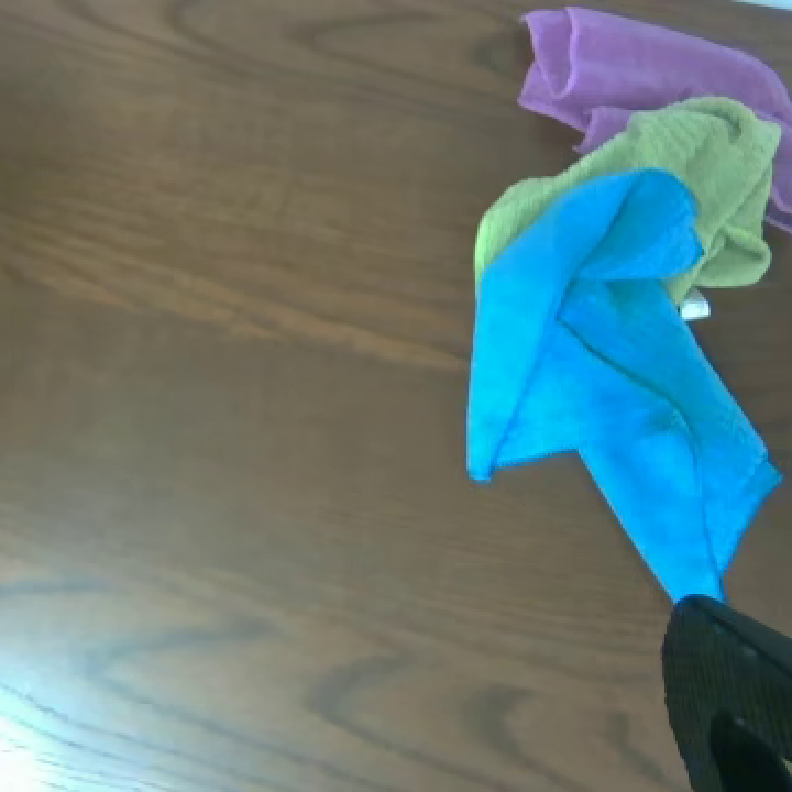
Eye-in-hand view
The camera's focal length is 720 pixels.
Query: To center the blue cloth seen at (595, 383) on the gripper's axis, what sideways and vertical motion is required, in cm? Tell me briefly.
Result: Move 17.0 centimetres right and 10.1 centimetres down.
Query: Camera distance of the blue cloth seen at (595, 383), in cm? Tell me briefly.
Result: It's 42.8 centimetres away.
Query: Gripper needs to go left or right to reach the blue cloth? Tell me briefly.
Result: The blue cloth? right.
